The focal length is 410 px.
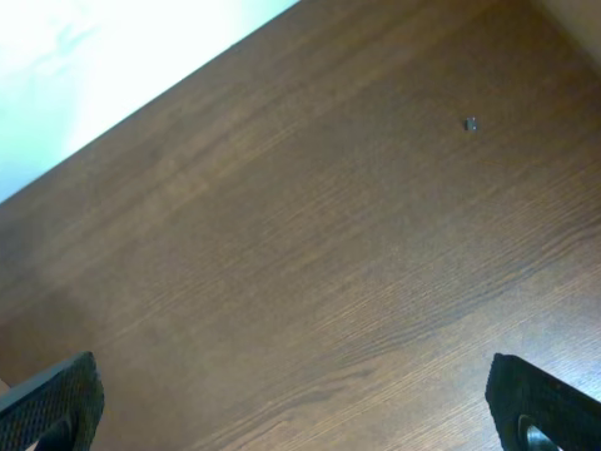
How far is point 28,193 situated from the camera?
1.760ft

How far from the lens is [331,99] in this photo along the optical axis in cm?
48.1

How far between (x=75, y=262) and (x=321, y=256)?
31.1 cm

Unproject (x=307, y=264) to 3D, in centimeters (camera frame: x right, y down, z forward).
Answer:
(0.8, 4.4, 45.5)

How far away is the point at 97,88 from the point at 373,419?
1.553ft

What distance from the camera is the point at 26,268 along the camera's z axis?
518 millimetres

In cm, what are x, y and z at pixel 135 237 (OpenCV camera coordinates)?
(-20.3, 1.5, 49.7)

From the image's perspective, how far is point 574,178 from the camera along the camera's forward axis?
0.419 m

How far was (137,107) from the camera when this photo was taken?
522mm

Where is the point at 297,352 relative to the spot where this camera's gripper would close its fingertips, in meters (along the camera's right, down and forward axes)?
(-0.003, 0.103, 0.346)

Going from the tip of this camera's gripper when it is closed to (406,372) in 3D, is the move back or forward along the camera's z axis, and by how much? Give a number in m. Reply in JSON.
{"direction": "forward", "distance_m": 0.323}

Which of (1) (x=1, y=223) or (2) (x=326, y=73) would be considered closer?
(2) (x=326, y=73)

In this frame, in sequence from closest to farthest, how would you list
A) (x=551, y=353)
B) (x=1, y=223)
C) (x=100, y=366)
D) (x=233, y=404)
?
(x=551, y=353), (x=233, y=404), (x=100, y=366), (x=1, y=223)

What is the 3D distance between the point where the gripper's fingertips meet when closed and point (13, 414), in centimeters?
5.5

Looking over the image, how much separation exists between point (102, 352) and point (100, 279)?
0.284 feet

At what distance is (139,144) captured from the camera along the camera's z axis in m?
0.518

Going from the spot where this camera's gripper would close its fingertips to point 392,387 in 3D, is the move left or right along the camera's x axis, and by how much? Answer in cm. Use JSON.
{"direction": "right", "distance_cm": 9.5}

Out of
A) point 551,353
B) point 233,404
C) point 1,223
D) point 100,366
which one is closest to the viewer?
point 551,353

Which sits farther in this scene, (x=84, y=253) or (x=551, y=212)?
(x=84, y=253)

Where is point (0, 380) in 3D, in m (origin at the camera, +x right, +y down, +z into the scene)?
(-0.373, 0.193, 0.499)

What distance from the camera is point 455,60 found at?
1.514 feet

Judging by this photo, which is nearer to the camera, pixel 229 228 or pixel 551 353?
pixel 551 353

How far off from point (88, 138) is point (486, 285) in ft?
1.673

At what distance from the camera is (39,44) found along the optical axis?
1.242 ft

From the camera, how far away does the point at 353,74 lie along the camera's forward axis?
48.1 centimetres

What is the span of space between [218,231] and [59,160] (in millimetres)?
247

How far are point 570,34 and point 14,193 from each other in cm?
70.7
